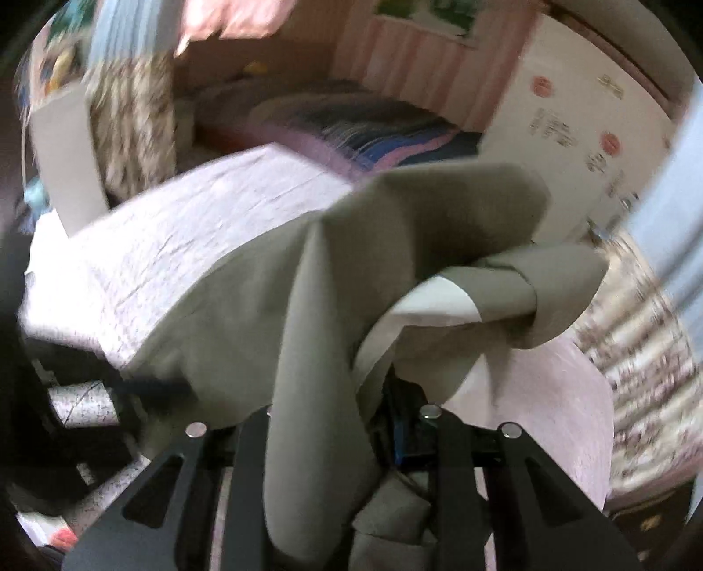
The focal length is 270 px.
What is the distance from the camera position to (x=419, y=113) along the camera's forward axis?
222.1 cm

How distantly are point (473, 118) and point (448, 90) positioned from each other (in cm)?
41.7

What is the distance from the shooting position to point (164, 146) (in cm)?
92.6

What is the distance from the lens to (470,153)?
1772mm

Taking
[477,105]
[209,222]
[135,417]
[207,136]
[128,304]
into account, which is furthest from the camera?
[477,105]

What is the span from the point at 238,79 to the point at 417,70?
6.256ft

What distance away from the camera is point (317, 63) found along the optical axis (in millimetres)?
2424

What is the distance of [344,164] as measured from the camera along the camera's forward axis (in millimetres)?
1259

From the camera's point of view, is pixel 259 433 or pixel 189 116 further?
pixel 189 116

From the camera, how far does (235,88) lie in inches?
61.11

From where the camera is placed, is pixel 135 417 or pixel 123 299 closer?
pixel 135 417

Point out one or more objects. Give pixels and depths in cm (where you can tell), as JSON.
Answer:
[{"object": "sheet", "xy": [185, 229], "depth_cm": 34.1}, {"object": "grey garment", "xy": [317, 316]}]

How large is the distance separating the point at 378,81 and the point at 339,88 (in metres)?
0.759

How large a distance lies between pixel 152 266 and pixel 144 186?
4.140 feet

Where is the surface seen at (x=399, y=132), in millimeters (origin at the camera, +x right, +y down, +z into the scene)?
(297, -1000, 1510)

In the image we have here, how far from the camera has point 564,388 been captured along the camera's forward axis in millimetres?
332

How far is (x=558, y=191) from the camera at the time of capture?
1.765 metres

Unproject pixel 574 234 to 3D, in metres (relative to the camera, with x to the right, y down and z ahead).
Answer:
(2.066, -0.506, 1.850)
